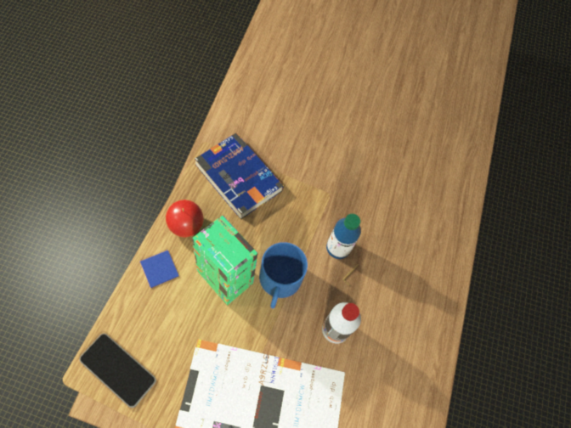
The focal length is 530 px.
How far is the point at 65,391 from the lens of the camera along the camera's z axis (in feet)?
5.190

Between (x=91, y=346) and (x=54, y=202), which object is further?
(x=54, y=202)

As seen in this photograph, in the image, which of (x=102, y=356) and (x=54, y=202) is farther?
(x=54, y=202)

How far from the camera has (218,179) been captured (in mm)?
1169

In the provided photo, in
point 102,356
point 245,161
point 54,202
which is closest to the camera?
point 102,356

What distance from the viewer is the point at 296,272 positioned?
1120 mm

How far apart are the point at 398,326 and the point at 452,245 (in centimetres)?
22.9

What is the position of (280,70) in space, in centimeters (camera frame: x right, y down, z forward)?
(-1.3, -36.9, 135.2)

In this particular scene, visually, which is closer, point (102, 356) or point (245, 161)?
point (102, 356)

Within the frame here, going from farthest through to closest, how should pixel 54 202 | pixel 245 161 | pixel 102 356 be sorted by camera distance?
pixel 54 202
pixel 245 161
pixel 102 356

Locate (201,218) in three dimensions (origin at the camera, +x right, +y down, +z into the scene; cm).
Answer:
(-17.6, 1.0, 109.9)

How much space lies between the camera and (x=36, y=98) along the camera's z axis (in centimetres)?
201.8

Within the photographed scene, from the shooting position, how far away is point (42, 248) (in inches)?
69.48

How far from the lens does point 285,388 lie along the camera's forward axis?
1.020 metres

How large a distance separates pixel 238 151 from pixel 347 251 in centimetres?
33.9

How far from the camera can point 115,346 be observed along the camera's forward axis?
3.314 feet

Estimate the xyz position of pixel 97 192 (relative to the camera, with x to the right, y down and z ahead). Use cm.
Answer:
(-68.5, -7.9, 187.6)

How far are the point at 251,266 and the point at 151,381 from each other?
295mm

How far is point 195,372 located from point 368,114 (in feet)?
2.419

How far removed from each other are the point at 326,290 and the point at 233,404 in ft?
0.976

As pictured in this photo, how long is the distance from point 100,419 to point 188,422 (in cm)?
16.3

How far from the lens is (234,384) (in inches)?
39.88

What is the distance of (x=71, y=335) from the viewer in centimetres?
165.3
